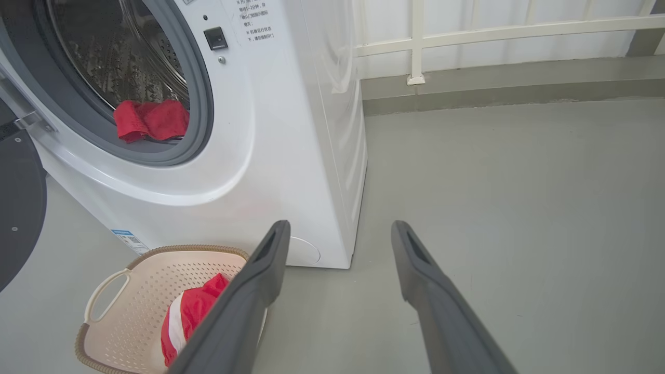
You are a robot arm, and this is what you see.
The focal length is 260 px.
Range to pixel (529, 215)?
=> 0.544 m.
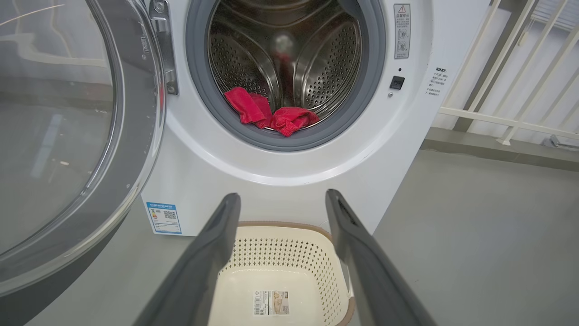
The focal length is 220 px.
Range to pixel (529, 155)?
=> 1.124 m.
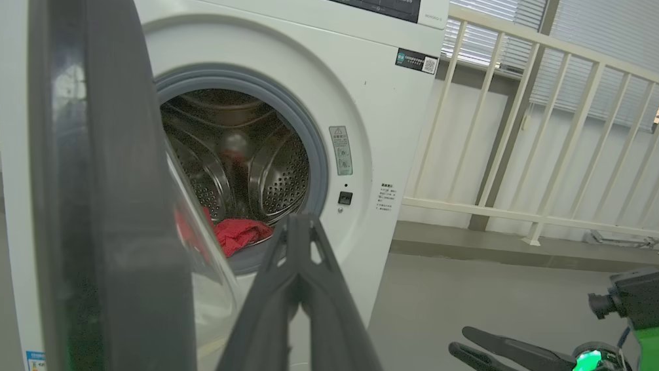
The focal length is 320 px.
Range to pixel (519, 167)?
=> 1.463 m.
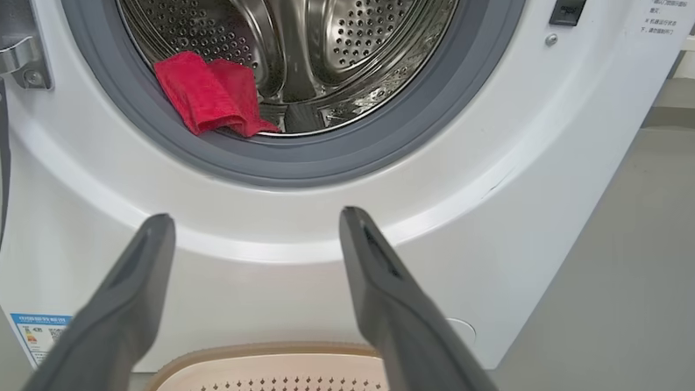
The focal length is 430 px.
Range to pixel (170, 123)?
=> 0.326 m.
